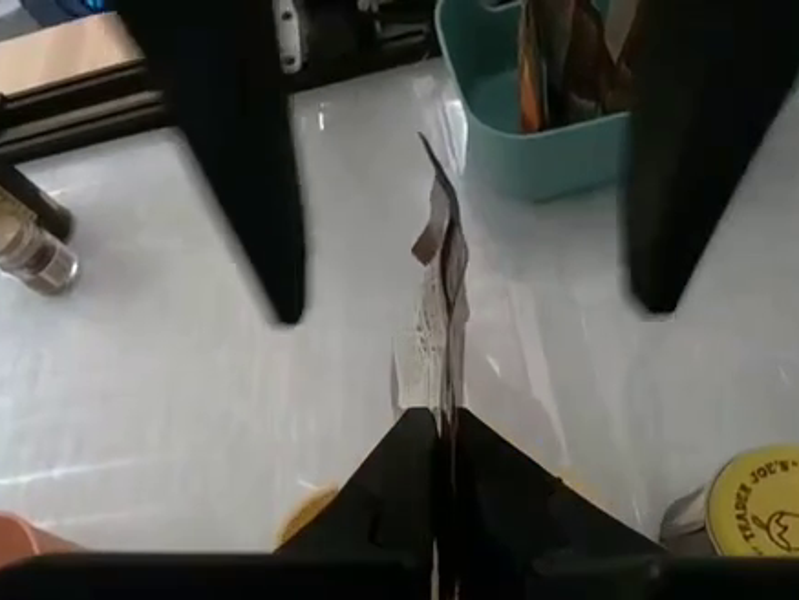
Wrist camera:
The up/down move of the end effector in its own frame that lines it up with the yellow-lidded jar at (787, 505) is 6.4cm down.
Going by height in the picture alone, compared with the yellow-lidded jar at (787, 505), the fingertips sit higher.
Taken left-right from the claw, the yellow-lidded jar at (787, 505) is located 12.3cm to the right.
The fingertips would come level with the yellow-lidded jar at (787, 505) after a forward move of 6.8cm.
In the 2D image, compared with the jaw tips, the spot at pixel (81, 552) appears lower.
